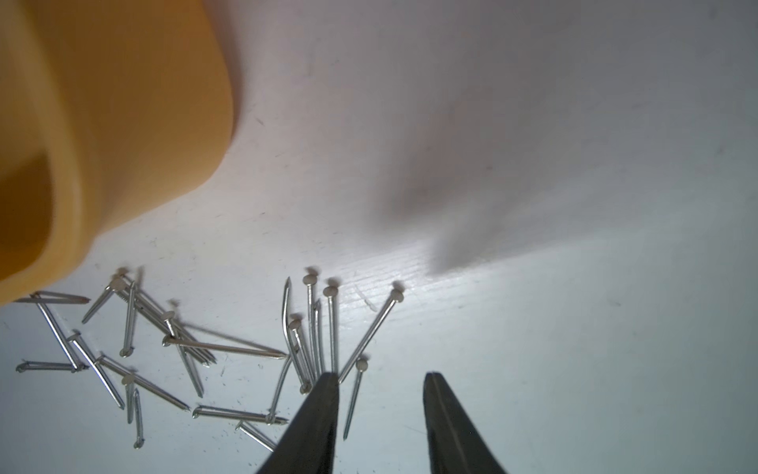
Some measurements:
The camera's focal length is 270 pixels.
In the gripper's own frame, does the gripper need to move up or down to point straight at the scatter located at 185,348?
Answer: down
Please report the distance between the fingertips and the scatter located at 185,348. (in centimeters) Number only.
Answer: 14.6
